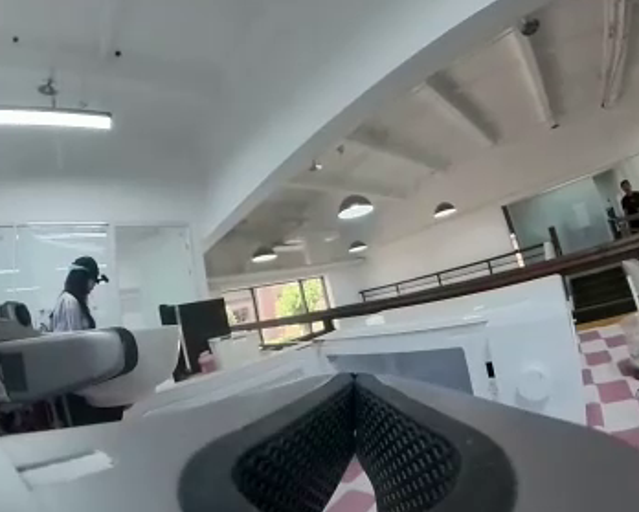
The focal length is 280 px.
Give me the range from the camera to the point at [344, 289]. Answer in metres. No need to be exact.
5.7
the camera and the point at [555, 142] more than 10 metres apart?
No.
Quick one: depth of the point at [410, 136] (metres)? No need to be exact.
4.7
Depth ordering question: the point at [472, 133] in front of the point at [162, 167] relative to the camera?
No.
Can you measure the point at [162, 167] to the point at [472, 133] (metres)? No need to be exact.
5.4
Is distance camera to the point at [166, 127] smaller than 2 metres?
No.
